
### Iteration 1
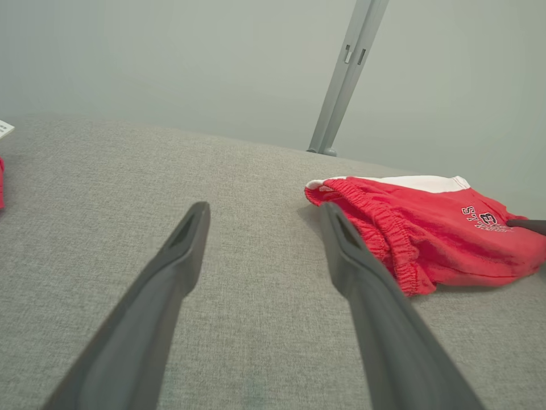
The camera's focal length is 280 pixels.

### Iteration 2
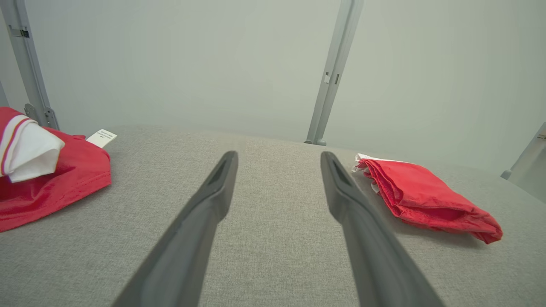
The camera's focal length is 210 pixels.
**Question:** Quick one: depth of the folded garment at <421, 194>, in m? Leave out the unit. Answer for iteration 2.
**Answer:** 0.272

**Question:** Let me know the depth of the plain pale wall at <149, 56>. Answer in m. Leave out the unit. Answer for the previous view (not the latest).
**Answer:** 0.598

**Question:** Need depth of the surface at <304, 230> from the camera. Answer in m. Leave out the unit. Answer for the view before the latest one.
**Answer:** 0.270

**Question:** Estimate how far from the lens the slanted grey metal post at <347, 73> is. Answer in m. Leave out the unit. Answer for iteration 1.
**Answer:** 0.668

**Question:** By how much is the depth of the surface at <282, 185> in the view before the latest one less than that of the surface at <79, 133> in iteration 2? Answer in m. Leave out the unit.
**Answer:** 0.462

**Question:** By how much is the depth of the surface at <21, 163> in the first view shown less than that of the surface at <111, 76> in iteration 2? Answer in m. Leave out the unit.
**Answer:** 0.436

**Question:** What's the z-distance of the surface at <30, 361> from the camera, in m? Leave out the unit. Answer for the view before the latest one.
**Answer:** 0.142

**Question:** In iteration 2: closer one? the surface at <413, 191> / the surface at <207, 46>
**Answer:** surface at <413, 191>

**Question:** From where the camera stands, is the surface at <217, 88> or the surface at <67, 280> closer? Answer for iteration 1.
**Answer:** surface at <67, 280>

